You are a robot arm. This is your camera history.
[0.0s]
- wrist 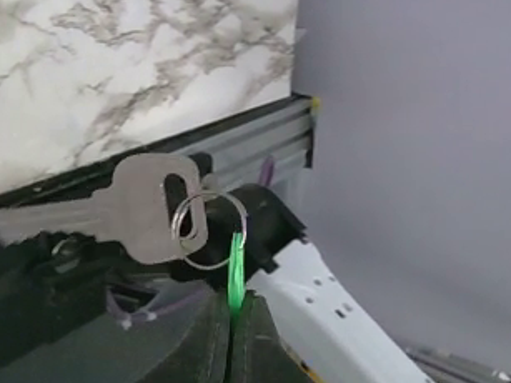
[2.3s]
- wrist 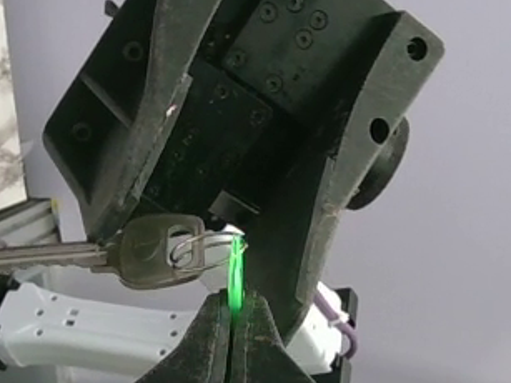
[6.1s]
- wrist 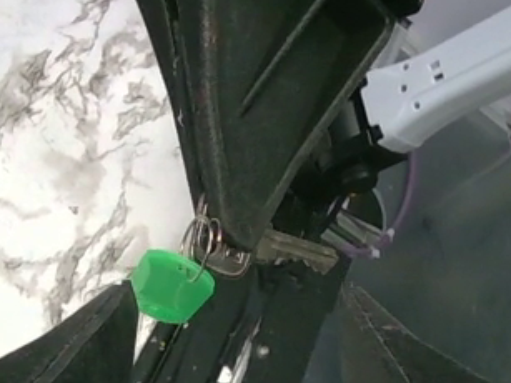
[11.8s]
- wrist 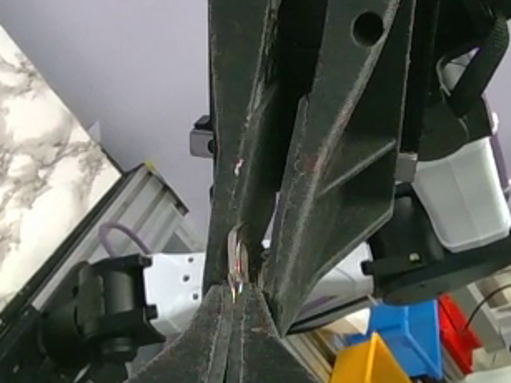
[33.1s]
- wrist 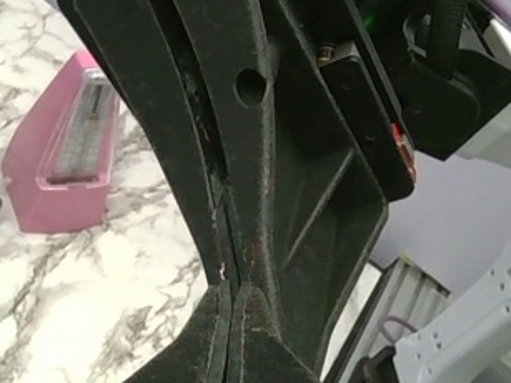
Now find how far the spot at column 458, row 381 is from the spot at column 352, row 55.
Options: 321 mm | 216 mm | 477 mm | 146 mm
477 mm

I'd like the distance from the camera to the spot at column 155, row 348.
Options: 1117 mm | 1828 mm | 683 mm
683 mm

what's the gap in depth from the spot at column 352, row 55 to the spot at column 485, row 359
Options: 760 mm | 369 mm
369 mm

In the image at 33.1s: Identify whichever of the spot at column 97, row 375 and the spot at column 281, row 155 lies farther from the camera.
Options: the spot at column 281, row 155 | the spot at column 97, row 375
the spot at column 97, row 375

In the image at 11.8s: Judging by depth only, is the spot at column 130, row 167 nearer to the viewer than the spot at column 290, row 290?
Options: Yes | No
No

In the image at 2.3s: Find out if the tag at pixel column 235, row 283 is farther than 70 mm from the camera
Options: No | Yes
Yes

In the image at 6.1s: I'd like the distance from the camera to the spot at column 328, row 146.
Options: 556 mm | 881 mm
556 mm

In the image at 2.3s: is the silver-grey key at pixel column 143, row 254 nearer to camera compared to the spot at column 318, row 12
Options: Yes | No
Yes

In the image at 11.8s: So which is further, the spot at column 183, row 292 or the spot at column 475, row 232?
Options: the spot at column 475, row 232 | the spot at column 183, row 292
the spot at column 183, row 292

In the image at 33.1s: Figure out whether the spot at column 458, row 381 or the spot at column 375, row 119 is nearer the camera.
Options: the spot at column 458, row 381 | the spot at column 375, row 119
the spot at column 375, row 119

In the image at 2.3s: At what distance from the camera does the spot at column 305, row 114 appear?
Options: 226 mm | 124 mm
226 mm

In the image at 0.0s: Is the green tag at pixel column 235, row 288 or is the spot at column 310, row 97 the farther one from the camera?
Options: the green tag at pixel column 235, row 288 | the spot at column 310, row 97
the spot at column 310, row 97

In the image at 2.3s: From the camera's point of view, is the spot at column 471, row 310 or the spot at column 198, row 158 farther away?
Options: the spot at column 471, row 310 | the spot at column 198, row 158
the spot at column 471, row 310

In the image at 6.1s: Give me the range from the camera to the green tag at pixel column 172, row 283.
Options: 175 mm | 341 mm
175 mm

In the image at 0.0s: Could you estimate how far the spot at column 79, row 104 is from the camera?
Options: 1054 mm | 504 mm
504 mm

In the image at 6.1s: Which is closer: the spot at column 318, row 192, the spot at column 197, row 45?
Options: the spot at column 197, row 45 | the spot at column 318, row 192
the spot at column 197, row 45

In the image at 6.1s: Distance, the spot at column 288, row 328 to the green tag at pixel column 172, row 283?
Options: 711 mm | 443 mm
443 mm

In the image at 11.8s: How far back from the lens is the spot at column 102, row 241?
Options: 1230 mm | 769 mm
769 mm

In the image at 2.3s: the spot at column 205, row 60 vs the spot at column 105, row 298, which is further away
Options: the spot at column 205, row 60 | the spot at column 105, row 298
the spot at column 105, row 298

